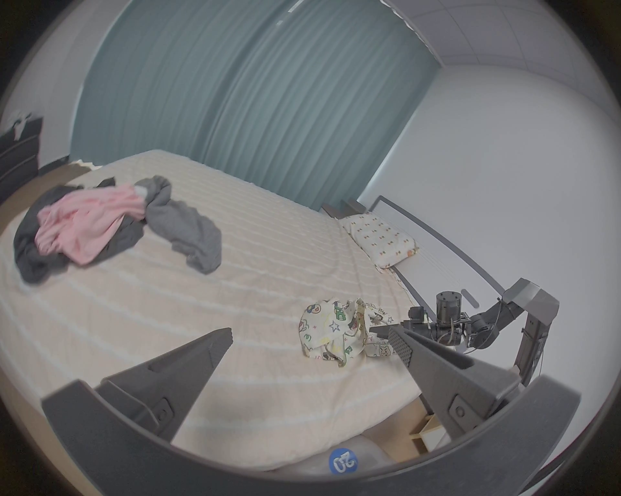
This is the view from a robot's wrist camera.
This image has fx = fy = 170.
For this photo, is the spot at x=402, y=148 or the spot at x=427, y=167 closer to the camera? The spot at x=427, y=167.
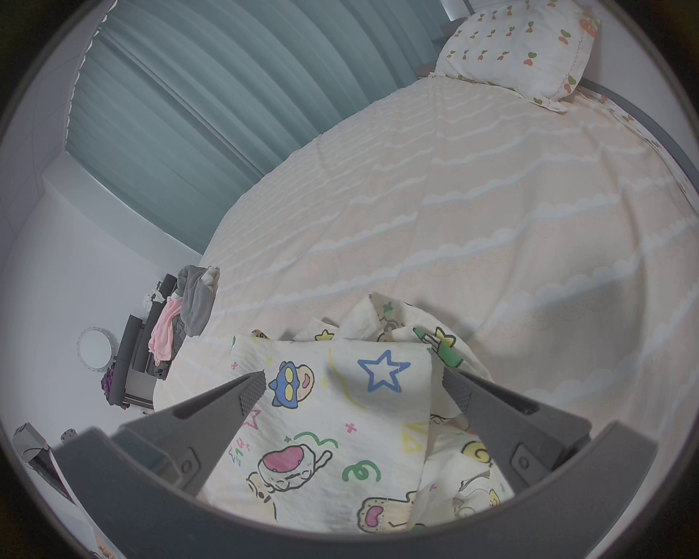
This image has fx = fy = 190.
For this photo, is the spot at x=182, y=208 or the spot at x=402, y=316 closer to the camera? The spot at x=402, y=316.
